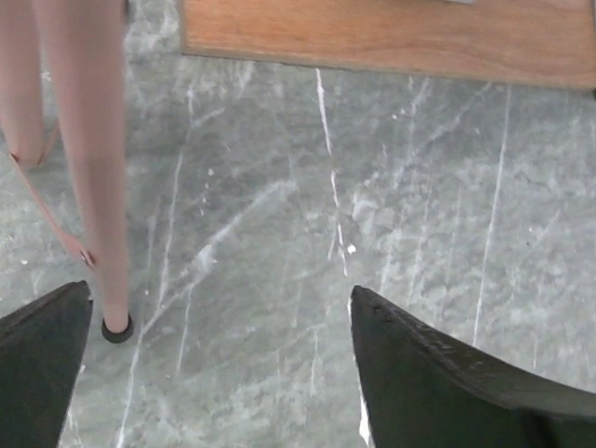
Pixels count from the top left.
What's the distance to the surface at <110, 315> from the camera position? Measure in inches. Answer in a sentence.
The camera is separated from the surface at <110, 315> by 11.4 in.
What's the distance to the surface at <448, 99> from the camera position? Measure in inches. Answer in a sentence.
The camera is separated from the surface at <448, 99> by 18.2 in.
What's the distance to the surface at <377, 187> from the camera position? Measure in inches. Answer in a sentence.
The camera is separated from the surface at <377, 187> by 16.3 in.
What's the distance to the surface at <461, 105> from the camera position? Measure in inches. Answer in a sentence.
The camera is separated from the surface at <461, 105> by 18.4 in.
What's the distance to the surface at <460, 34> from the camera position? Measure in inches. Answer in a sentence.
The camera is separated from the surface at <460, 34> by 18.1 in.
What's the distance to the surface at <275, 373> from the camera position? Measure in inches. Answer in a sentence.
The camera is separated from the surface at <275, 373> by 14.0 in.
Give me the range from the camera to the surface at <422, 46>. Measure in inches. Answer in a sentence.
The camera is separated from the surface at <422, 46> by 17.2 in.
